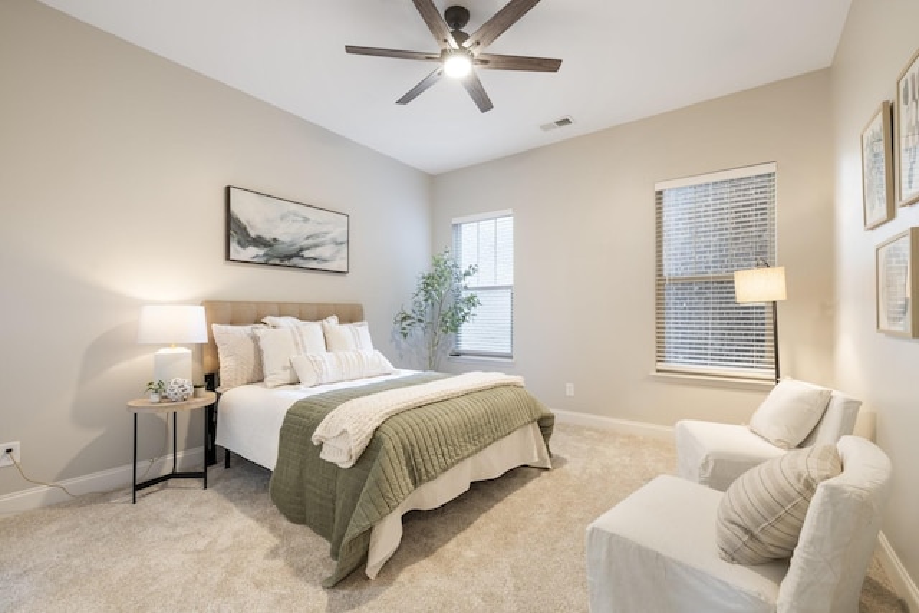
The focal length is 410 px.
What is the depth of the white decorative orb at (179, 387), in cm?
253.9
